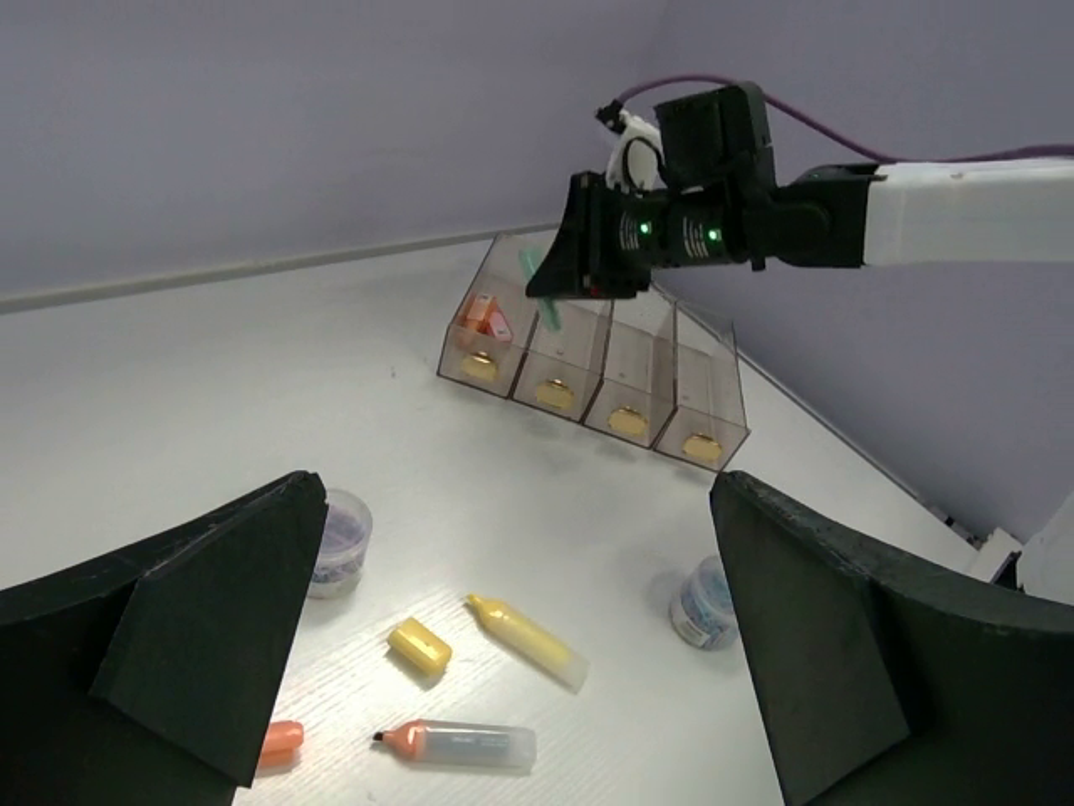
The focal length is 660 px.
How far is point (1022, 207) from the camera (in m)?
0.369
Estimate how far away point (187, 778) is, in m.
0.095
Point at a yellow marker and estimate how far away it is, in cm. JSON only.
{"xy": [497, 617], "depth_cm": 47.7}
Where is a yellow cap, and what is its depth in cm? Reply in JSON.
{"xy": [408, 638], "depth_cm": 44.0}
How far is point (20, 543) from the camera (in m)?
0.419
